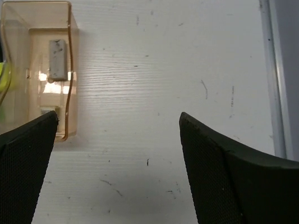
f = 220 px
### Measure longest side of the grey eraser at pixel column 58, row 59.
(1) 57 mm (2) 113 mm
1

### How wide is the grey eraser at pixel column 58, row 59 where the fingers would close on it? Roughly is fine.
23 mm

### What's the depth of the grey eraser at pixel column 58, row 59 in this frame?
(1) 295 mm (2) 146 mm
1

